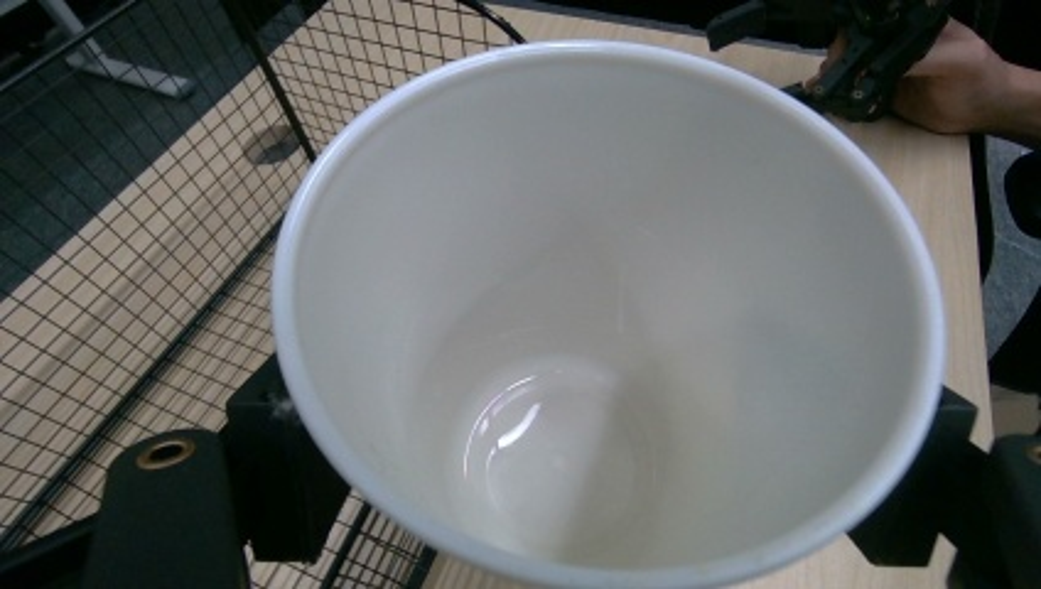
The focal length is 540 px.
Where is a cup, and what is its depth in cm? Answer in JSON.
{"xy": [615, 320], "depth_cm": 10.6}
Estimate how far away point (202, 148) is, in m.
0.45
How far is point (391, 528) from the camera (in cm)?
26.9
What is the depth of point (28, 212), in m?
1.29
